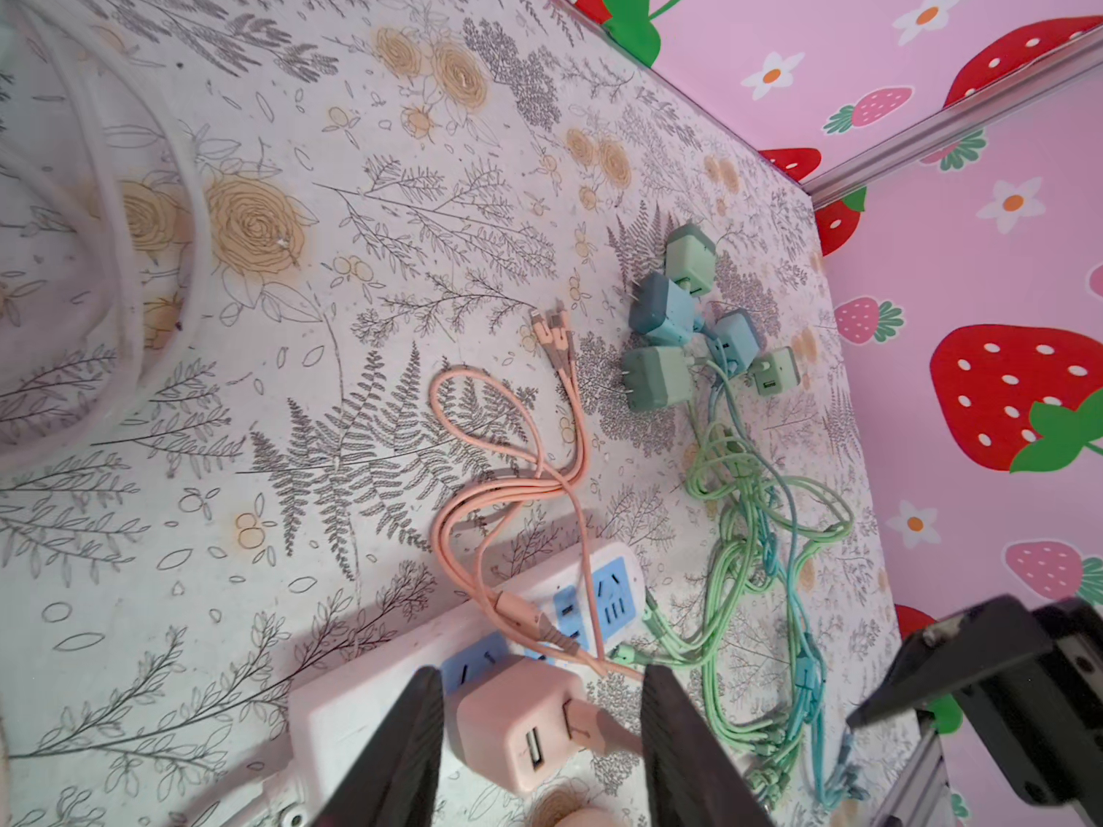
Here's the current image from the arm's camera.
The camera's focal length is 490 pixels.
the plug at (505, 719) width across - 52 mm
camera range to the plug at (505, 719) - 175 mm
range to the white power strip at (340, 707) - 178 mm
